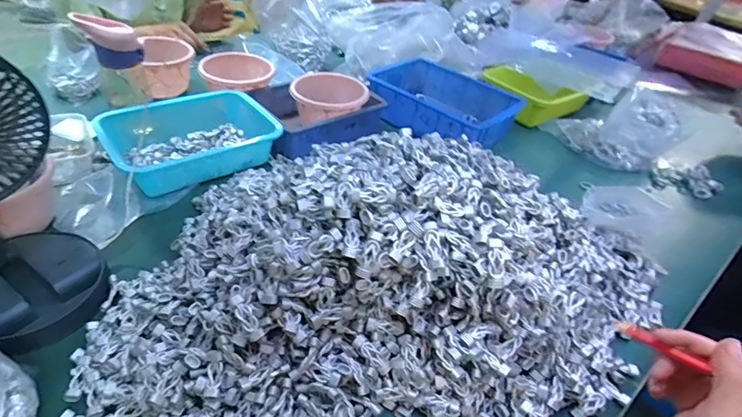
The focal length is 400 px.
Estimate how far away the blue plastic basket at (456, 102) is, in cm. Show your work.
Edges: (366, 76), (507, 130)
Actual span ~ 32.2 cm
Span in the image = sqrt((507 - 366)**2 + (130 - 76)**2) = 151 px
Depth = focal length * actual span / span in the image = 400 * 32.2 / 151 = 85.3 cm
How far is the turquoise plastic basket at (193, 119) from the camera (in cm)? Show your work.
Edges: (109, 157), (282, 124)
Actual span ~ 30.3 cm
Span in the image = sqrt((282 - 109)**2 + (157 - 124)**2) = 176 px
Depth = focal length * actual span / span in the image = 400 * 30.3 / 176 = 68.9 cm
